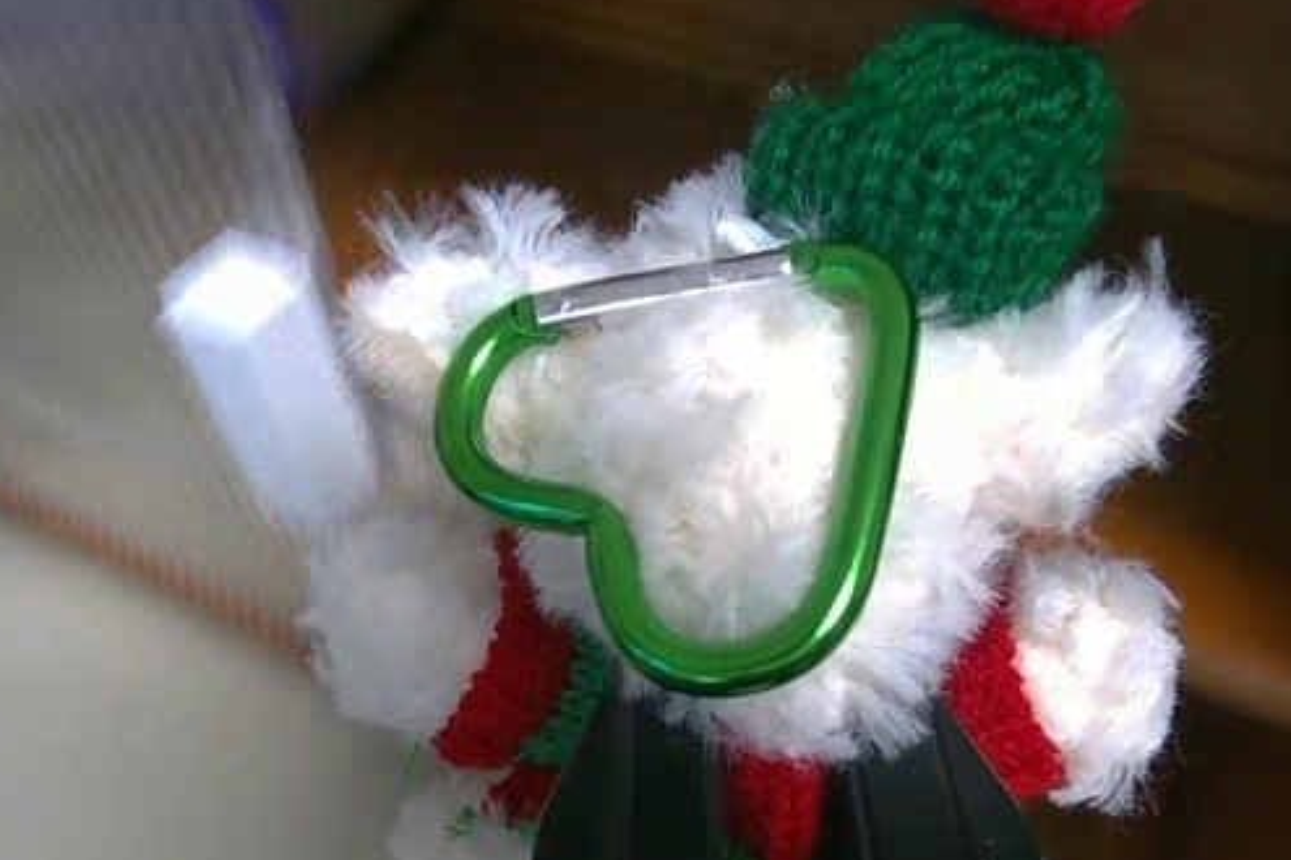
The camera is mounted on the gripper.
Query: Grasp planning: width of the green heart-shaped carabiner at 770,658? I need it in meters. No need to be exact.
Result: I'd put it at 0.03 m.
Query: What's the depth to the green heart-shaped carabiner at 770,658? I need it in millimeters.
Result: Depth: 74 mm.
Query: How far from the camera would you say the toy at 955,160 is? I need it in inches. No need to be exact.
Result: I'd say 3 in.
